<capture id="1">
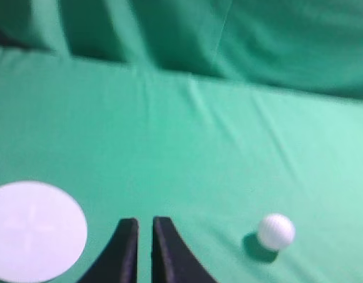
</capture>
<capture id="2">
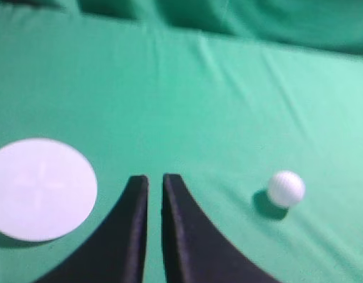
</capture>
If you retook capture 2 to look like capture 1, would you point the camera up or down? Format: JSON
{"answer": "up"}
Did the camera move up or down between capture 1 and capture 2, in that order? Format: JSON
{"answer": "down"}
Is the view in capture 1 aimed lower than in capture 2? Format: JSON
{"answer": "no"}
